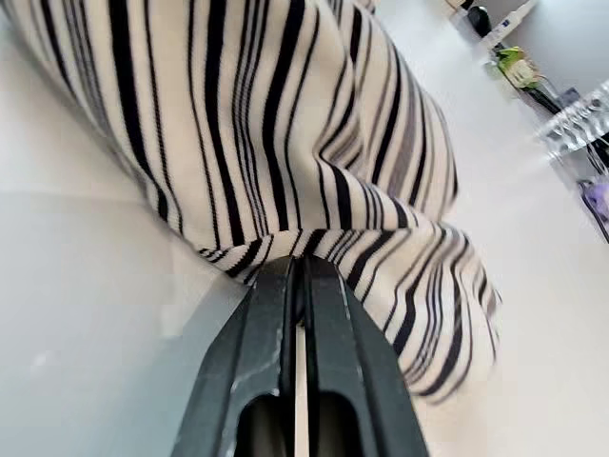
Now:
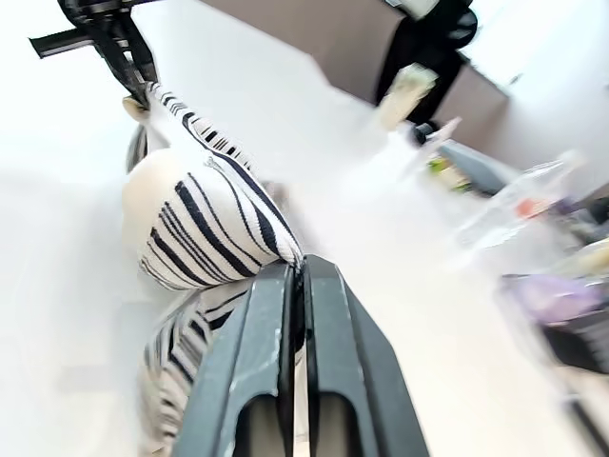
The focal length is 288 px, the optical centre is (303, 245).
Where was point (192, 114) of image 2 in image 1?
out of view
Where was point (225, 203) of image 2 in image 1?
moved
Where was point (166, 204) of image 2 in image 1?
moved
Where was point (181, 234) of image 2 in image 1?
moved
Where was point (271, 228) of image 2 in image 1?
moved
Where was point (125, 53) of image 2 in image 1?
out of view
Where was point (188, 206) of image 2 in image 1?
moved
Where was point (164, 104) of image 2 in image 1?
out of view
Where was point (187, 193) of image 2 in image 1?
moved
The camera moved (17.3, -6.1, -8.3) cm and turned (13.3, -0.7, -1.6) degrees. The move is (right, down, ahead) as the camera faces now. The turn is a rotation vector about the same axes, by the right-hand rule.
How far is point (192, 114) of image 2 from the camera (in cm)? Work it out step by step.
In image 1: out of view, so can't triangulate
Depth by eye ~ 20.1 cm
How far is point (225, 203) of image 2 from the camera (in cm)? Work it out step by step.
In image 1: it moved, so can't triangulate
Depth by eye ~ 10.6 cm
